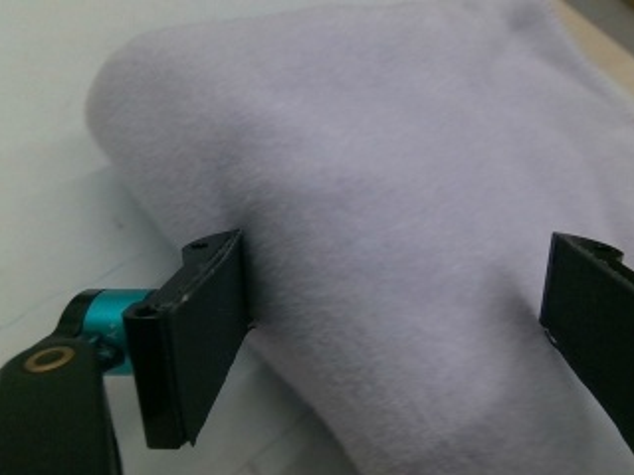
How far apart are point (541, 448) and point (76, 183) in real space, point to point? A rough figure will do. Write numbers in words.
Thirteen centimetres.
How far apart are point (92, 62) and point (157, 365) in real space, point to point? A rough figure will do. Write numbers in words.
Thirteen centimetres.
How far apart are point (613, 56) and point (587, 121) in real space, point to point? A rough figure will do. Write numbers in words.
Twenty centimetres.
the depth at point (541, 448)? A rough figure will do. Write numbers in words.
Seven centimetres.
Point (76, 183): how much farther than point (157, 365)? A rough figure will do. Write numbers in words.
Seven centimetres.
